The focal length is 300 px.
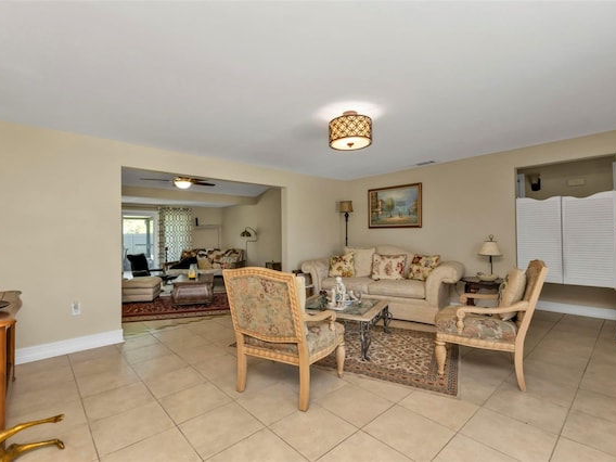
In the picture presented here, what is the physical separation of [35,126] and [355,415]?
3990 mm

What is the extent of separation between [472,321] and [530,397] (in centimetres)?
62

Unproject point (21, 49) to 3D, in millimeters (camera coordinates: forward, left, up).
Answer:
(1756, 1717, 1086)

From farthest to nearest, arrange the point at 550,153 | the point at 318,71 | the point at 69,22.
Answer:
the point at 550,153
the point at 318,71
the point at 69,22

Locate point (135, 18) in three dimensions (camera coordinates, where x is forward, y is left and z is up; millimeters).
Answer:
(1539, 899, 1100)

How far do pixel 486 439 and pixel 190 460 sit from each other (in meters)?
1.71

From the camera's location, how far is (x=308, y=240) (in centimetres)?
572

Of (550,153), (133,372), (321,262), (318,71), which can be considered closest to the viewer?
(318,71)

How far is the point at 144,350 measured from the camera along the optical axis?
3212mm

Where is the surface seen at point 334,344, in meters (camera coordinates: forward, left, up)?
(2.49, -0.22, -0.94)

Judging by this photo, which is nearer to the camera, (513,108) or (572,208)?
(513,108)

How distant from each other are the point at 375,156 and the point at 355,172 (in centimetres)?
118

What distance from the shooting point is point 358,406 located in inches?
85.4

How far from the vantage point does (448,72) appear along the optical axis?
2.14m

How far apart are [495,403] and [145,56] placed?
3.34m

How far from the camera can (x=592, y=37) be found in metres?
1.80

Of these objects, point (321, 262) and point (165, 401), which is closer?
point (165, 401)

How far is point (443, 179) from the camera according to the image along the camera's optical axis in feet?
16.5

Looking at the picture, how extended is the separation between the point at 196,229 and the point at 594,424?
30.8 ft

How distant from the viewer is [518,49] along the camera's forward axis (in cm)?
190

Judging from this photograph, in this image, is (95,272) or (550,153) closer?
(95,272)

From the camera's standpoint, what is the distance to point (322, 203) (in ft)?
19.6

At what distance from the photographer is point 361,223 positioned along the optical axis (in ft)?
20.2
